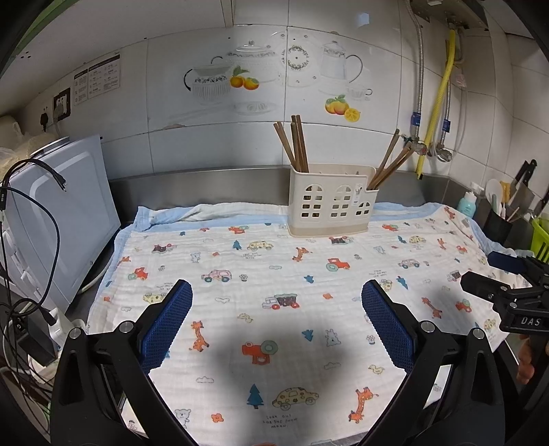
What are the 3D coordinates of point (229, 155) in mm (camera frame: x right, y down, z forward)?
(-113, -159, 480)

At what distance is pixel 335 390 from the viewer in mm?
181

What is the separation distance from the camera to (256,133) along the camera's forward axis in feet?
1.520

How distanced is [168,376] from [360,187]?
0.453 m

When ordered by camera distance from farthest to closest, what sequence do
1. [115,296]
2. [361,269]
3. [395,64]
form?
1. [395,64]
2. [361,269]
3. [115,296]

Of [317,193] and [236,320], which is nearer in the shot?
[236,320]

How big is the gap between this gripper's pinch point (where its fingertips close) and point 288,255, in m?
0.266

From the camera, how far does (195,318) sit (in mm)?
264

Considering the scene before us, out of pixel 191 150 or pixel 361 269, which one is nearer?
pixel 361 269

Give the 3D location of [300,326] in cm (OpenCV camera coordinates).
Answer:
(3.2, 14.4, 26.5)

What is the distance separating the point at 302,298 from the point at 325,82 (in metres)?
0.469

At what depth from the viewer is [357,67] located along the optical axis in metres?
0.398

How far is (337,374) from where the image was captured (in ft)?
0.657

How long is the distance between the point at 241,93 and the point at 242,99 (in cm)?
1.5

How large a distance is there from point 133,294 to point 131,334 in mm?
298

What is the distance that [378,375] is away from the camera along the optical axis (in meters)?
0.190

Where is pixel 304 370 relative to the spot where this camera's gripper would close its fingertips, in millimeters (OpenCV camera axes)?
(34, 144, 77)

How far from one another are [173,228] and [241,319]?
0.948 ft

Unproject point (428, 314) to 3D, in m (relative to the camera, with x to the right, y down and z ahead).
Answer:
(0.254, 0.155, 0.261)

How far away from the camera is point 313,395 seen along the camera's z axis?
0.177 m

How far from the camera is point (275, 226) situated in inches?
18.76

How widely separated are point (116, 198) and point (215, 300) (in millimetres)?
411

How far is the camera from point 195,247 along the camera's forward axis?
0.399 metres

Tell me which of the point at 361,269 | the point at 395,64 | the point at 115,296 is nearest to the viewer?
the point at 115,296

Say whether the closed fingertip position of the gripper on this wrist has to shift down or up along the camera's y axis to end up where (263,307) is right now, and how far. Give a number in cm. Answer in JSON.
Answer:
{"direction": "down", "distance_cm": 9.1}

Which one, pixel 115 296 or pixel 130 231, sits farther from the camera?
pixel 130 231

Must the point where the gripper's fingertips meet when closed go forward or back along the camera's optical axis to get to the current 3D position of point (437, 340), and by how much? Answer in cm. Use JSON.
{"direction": "back", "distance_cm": 7.8}
